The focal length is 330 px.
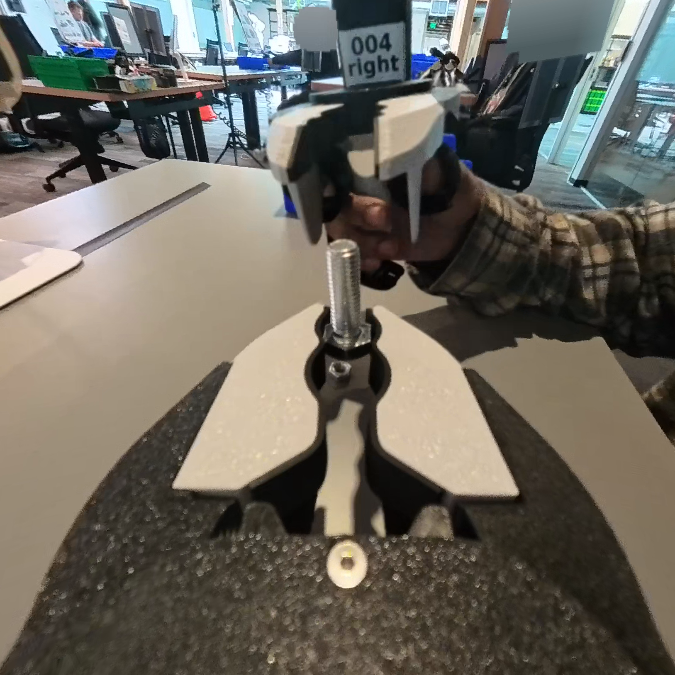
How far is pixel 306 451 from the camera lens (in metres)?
0.071

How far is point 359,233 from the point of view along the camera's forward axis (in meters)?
0.222

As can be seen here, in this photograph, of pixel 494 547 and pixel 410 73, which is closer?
pixel 494 547

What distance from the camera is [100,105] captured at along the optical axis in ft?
8.787

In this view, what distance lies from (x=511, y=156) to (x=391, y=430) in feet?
6.822

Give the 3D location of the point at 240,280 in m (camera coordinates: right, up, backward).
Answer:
(-0.107, 0.064, -0.382)

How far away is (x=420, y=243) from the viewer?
24.6 centimetres

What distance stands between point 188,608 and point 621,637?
60 mm

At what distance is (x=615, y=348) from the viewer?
322mm

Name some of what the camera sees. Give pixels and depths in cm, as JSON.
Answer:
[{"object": "plaid sleeve", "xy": [577, 264], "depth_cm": 28.1}, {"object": "bolt", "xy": [343, 286], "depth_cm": 10.0}, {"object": "nut", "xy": [346, 335], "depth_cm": 11.2}]

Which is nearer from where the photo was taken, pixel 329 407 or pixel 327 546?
pixel 327 546

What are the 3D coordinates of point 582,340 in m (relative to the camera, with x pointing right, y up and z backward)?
(0.242, -0.003, -0.317)

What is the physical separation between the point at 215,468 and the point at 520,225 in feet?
0.919

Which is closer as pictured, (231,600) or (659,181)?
(231,600)

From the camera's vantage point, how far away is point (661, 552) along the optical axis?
17.8 cm

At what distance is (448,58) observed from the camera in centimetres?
173.5

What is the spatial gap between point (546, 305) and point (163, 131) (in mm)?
3516

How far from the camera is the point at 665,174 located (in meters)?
2.624
